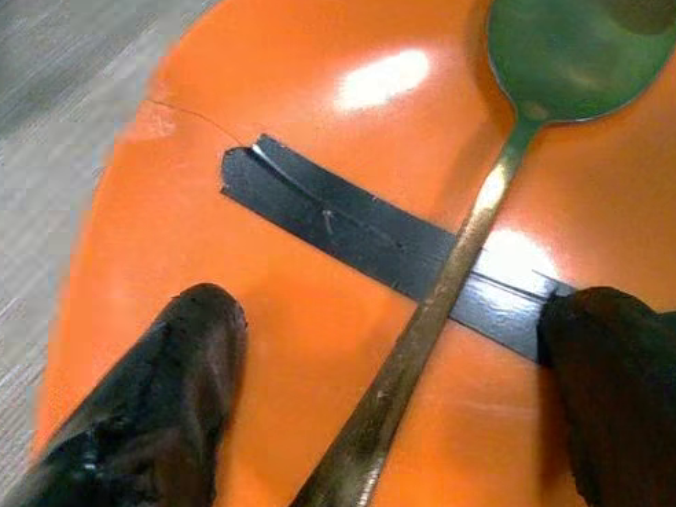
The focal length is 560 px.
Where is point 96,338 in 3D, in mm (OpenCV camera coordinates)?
(-44, 16, 104)

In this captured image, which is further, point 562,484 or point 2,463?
point 2,463

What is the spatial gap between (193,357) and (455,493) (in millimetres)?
48

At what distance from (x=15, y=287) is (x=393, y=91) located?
9.6cm

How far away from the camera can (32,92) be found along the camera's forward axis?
0.155 metres

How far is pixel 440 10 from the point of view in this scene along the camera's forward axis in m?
0.126

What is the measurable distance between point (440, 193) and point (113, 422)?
7.6cm

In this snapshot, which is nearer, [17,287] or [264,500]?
[264,500]

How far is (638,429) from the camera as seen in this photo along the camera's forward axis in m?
0.068

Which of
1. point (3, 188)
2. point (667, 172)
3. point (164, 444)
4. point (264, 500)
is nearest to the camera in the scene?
point (164, 444)

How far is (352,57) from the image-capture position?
0.127 meters

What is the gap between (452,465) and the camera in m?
0.092

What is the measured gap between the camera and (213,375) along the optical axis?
0.284ft

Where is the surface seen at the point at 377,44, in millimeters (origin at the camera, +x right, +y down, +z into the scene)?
(9, -47, 127)

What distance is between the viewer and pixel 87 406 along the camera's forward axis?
66 millimetres

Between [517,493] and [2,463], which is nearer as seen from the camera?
[517,493]

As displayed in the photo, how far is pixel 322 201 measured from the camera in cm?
11.7

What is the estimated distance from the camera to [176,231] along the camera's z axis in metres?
0.115

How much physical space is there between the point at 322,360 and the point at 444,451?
0.088ft

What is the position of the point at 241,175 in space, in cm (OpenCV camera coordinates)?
(-2.1, -1.7, 12.1)

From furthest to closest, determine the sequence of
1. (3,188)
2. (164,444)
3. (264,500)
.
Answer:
1. (3,188)
2. (264,500)
3. (164,444)

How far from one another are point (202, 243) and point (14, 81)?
8.8 cm
